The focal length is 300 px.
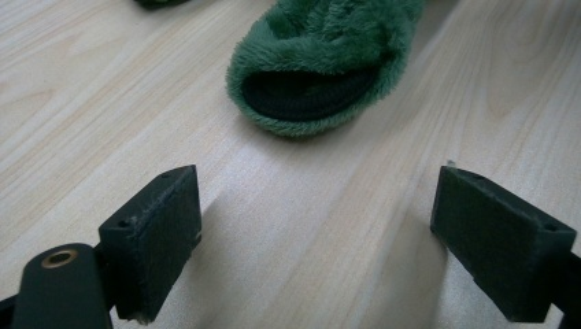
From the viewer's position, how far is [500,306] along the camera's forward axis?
68mm

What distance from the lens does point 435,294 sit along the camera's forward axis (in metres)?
0.094

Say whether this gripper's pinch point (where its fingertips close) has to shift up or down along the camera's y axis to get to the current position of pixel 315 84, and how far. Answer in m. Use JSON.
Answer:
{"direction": "up", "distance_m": 0.039}

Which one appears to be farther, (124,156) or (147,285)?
(124,156)

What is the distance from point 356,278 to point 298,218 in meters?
0.028

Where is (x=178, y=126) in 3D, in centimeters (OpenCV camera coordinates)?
(-4.6, -1.6, 12.3)

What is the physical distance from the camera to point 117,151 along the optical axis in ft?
0.385

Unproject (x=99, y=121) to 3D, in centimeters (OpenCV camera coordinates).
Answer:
(-8.0, -1.8, 12.4)

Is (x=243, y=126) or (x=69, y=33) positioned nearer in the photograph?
(x=243, y=126)

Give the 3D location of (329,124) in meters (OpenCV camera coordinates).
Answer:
(0.014, -0.015, 0.110)

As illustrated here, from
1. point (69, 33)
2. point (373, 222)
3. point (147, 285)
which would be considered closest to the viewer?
point (147, 285)

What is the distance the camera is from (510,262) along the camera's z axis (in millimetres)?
65

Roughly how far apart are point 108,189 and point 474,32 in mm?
183

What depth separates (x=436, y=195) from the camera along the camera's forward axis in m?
0.090

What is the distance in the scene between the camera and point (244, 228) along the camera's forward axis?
4.07 inches

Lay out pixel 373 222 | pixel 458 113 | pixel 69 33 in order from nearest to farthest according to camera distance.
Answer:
pixel 373 222
pixel 458 113
pixel 69 33

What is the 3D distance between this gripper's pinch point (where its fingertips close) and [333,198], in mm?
9

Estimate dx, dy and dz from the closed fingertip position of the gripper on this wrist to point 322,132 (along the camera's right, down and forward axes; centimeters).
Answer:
(0.4, -2.1, 0.8)

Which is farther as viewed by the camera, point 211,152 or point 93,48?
point 93,48

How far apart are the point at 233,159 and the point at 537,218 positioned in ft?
0.303

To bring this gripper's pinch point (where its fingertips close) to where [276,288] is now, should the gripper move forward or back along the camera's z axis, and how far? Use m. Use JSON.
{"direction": "back", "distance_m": 0.019}

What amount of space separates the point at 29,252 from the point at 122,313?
0.067m

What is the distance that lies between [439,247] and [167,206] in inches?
3.42

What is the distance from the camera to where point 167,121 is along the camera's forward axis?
0.124 metres

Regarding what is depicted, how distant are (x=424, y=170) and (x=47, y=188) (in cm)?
14.2

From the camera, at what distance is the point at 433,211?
0.320ft

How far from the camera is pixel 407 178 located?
0.112 metres
